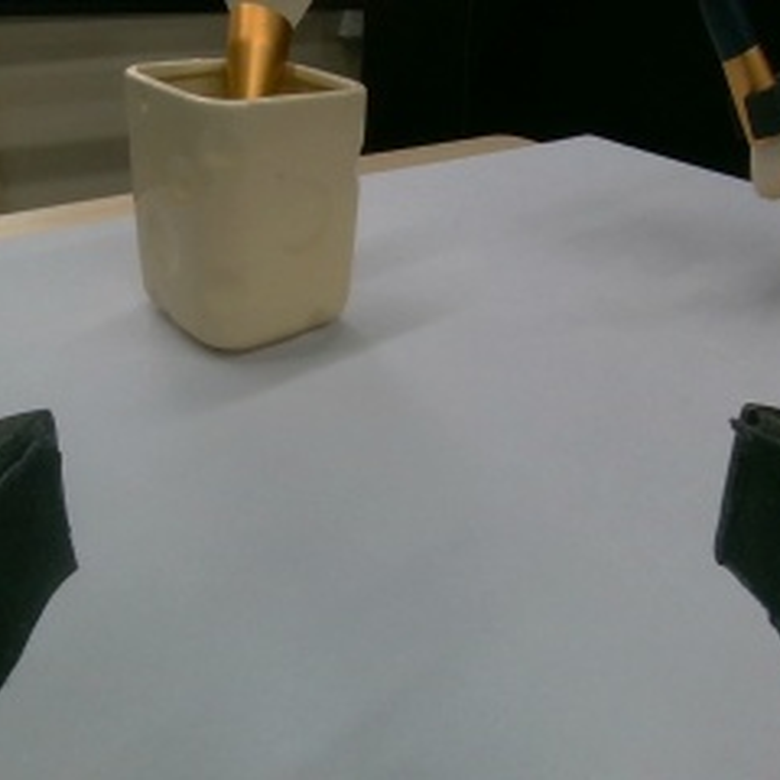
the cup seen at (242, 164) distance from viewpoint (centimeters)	26
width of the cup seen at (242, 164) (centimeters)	10
